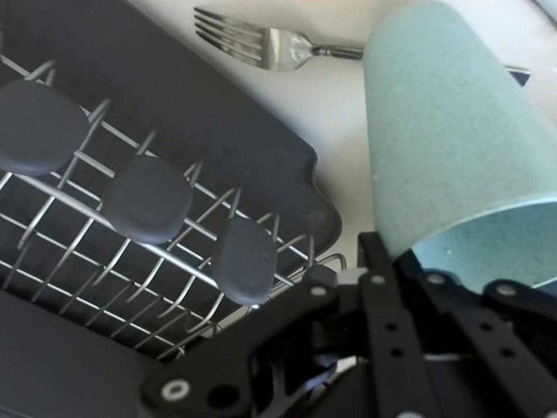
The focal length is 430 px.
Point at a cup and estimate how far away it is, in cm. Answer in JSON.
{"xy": [449, 128], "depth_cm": 14.0}
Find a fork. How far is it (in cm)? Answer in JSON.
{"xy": [284, 50], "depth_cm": 25.8}
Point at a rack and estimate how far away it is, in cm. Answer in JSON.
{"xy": [211, 130], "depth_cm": 29.4}
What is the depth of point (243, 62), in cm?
26.6
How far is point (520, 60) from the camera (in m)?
0.25
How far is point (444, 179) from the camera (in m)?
0.13
